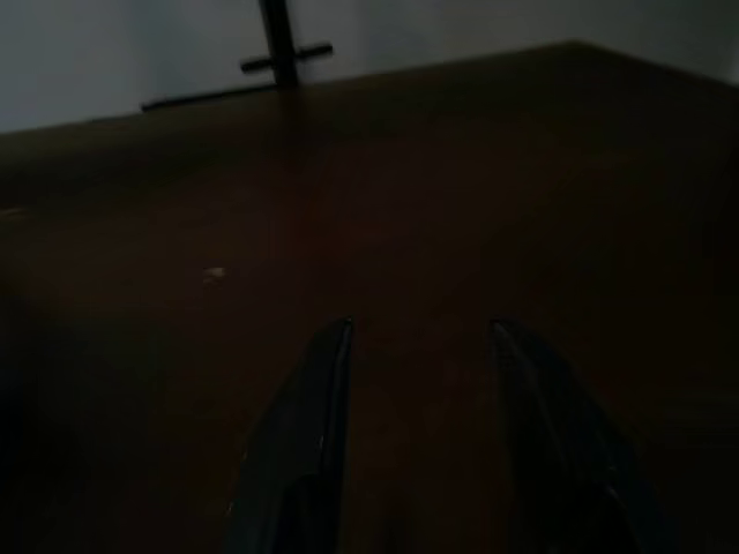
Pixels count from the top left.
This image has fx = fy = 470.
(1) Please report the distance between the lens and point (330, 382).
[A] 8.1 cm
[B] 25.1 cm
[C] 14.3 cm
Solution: A
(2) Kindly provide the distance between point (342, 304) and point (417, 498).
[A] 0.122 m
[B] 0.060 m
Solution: A
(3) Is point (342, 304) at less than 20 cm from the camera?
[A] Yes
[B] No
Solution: B
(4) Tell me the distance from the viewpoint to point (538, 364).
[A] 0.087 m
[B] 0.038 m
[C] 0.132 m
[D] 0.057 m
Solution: A
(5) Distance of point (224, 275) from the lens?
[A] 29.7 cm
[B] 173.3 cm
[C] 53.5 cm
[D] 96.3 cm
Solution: A
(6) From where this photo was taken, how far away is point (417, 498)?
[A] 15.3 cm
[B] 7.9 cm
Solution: A
